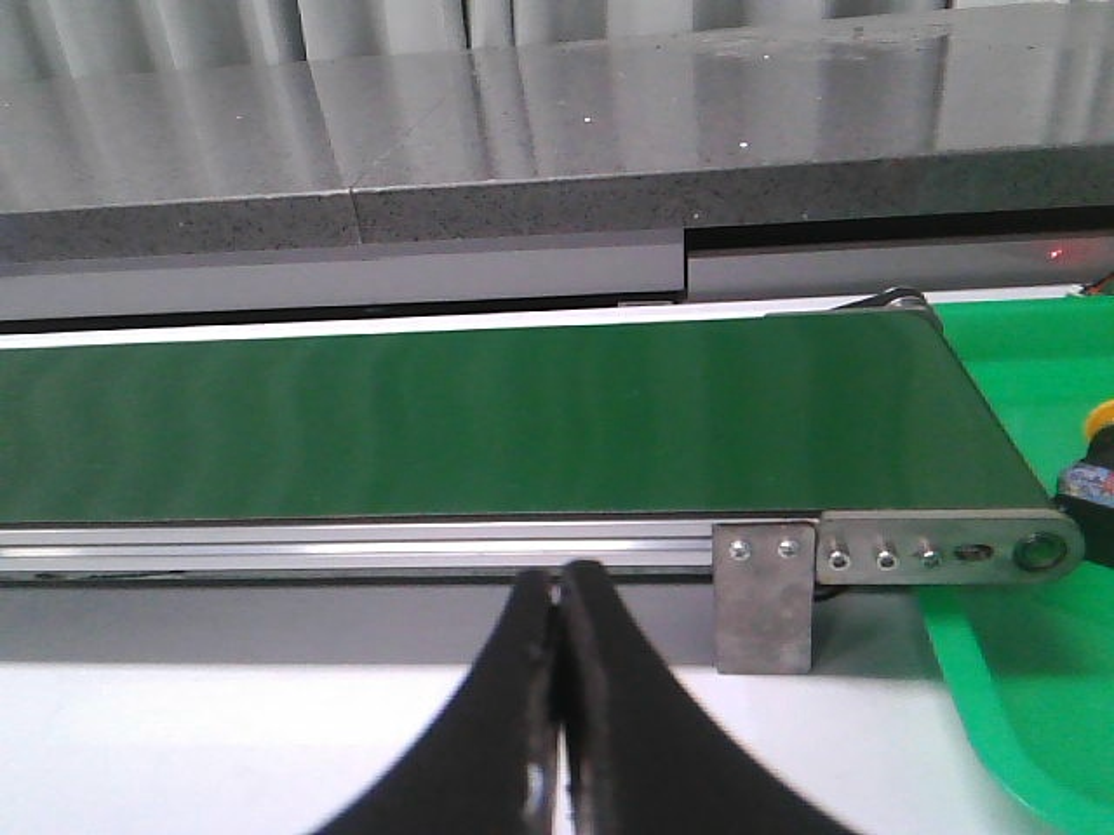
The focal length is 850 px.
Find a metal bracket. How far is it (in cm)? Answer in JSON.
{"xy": [763, 561], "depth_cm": 29.4}
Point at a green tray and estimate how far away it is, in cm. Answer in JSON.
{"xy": [1027, 653], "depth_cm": 31.3}
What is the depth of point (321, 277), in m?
0.630
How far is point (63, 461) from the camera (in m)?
0.360
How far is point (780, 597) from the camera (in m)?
0.301
